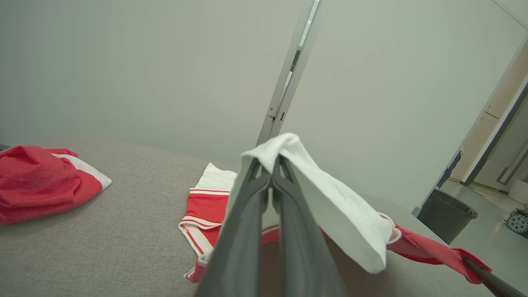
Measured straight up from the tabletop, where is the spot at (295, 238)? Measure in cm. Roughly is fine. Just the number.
21

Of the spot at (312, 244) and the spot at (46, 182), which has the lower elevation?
spot at (46, 182)

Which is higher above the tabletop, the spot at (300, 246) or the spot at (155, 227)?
spot at (300, 246)

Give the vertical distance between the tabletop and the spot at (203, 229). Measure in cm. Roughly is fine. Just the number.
0

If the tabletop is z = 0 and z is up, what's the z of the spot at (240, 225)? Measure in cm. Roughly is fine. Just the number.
20

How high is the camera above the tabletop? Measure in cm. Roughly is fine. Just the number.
25

